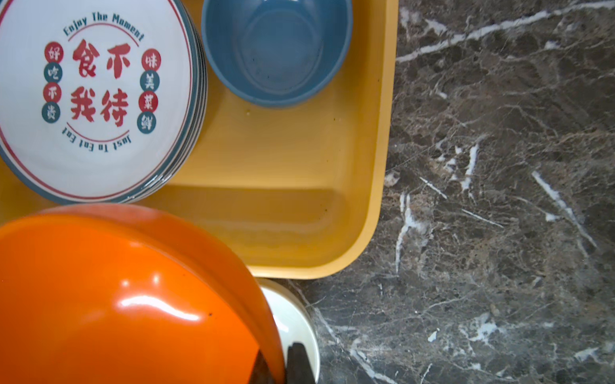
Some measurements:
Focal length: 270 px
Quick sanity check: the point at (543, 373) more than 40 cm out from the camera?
no

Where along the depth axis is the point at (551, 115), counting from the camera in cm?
25.9 cm

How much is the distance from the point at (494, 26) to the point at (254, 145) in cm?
23.2 cm

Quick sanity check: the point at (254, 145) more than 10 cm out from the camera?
yes

